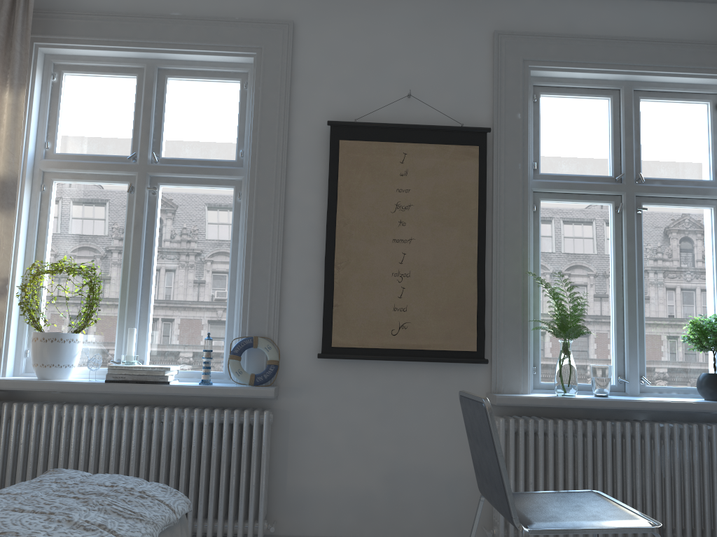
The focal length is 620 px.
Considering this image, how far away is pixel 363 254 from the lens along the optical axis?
291cm

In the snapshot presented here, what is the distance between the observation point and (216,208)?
3086 mm

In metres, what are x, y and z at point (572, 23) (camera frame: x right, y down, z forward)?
(1.08, -1.29, 3.13)

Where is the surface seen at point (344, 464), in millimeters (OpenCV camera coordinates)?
(-66, 846, 2839)

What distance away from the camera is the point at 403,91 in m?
3.06

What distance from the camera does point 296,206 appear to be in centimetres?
297

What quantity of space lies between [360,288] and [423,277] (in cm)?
30

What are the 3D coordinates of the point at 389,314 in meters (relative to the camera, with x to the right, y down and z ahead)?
(0.15, 0.16, 2.89)

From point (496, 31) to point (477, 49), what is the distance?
13 cm

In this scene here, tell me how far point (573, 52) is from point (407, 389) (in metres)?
1.85

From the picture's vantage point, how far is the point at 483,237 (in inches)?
116

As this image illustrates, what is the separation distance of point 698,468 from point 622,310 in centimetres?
78

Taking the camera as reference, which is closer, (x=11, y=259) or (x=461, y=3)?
(x=11, y=259)

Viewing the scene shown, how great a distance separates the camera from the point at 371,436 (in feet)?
9.37

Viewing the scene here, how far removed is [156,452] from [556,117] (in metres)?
2.52

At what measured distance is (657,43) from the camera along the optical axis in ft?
10.2

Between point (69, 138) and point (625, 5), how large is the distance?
288 centimetres

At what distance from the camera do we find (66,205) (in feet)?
10.1

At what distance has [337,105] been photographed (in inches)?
120

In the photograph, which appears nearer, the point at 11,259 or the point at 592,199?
the point at 11,259
